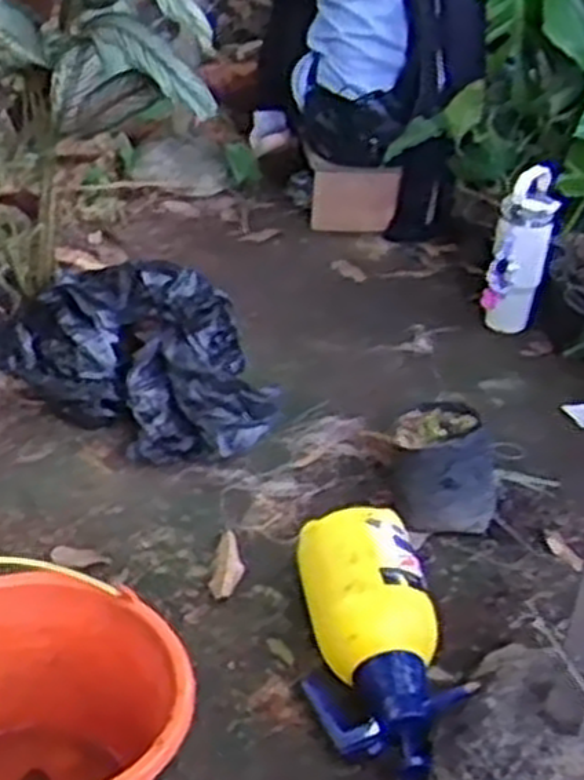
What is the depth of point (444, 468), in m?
1.337
